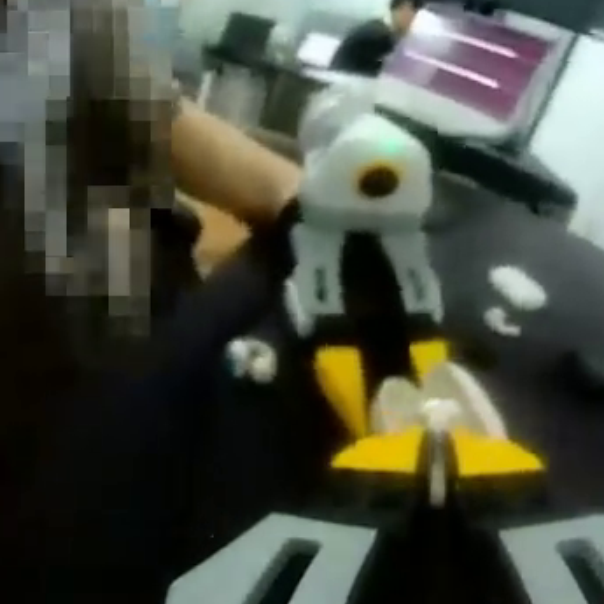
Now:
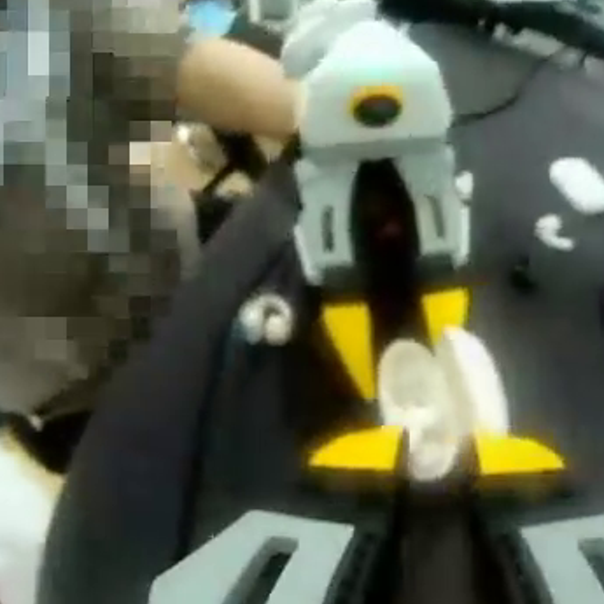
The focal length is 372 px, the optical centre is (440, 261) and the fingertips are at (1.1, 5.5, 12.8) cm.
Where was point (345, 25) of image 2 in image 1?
[356, 112]
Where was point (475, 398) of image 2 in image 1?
[478, 414]
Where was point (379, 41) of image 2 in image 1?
[387, 127]
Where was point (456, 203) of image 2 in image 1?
[431, 277]
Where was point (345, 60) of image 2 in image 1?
[365, 134]
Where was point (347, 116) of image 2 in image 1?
[353, 185]
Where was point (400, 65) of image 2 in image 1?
[403, 146]
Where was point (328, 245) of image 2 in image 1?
[320, 298]
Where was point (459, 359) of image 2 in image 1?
[461, 384]
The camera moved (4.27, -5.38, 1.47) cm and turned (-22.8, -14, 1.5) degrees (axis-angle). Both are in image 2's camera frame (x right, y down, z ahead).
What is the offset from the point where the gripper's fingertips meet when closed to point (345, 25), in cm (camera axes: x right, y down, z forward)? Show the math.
In image 1: (356, 112)
Lens distortion: too large to triangulate
Estimated depth ≈ 16.4 cm
Right of the camera ≈ -5.0 cm
Down from the camera ≈ -12.6 cm
Offset = (right, down, depth) − fingertips = (-5.0, -12.6, 16.4) − (1.1, 5.5, 12.8) = (-6.1, -18.1, 3.6) cm
Between the fingers? no
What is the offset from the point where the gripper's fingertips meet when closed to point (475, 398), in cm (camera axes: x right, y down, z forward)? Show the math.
In image 1: (478, 414)
Lens distortion: small
Without the rotation = (478, 414) rotated by (22.8, 14, -1.5) degrees = (571, 259)
Shift in y = 259 − 398 = -139 px
Pixels from centre = 259 − 261 = -2 px
Depth = (focal length × move down − pixels from centre × move ahead) / shift = (372 × (-5.38) − (-2) × 1.47) / (-139) = (-2001.36 − (-2.94)) / (-139) = -1998.42 / (-139) = 14.4 cm
Right of the camera ≈ 1.4 cm
Down from the camera ≈ 5.6 cm
Offset = (right, down, depth) − fingertips = (1.4, 5.6, 14.4) − (1.1, 5.5, 12.8) = (0.3, 0.1, 1.6) cm
Between the fingers? no
